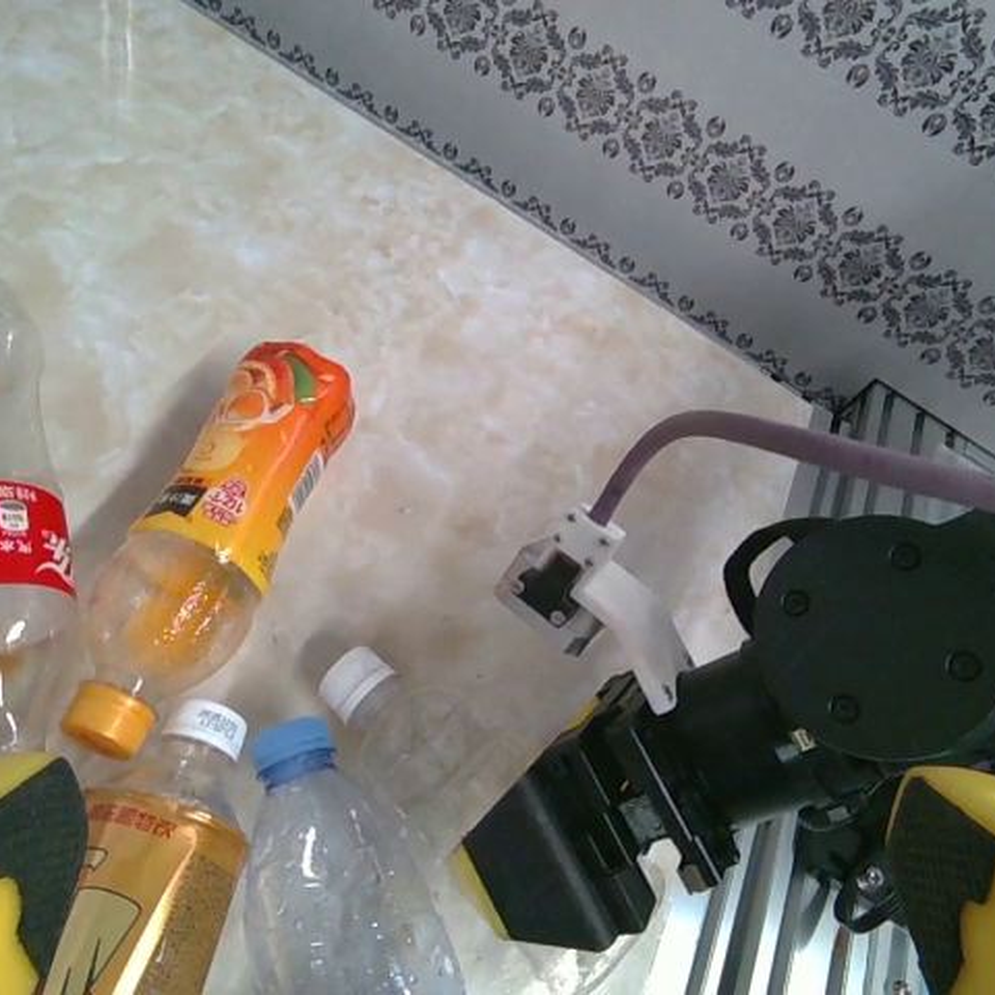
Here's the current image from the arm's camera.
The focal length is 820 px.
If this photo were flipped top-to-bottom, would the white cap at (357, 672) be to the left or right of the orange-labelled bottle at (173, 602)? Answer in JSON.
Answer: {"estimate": "right"}
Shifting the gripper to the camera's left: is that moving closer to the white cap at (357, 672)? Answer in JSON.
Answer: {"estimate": "yes"}
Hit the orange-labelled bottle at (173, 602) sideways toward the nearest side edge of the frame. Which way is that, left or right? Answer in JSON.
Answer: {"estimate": "left"}
